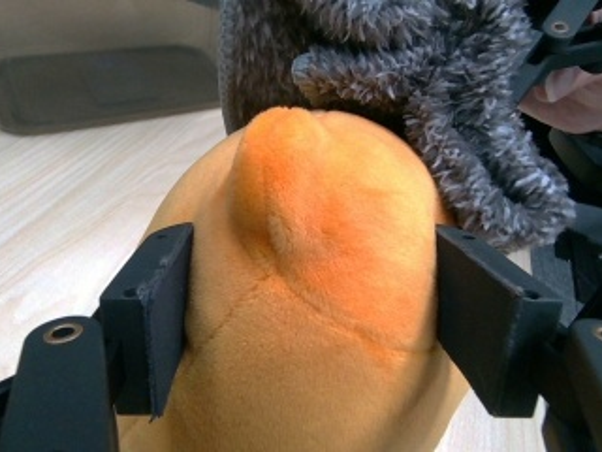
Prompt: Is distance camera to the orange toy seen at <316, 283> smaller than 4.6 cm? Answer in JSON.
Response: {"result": false}

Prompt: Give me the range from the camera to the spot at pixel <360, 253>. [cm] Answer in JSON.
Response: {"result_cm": 8.1}

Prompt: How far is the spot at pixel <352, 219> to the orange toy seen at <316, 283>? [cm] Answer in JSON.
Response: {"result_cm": 1.5}

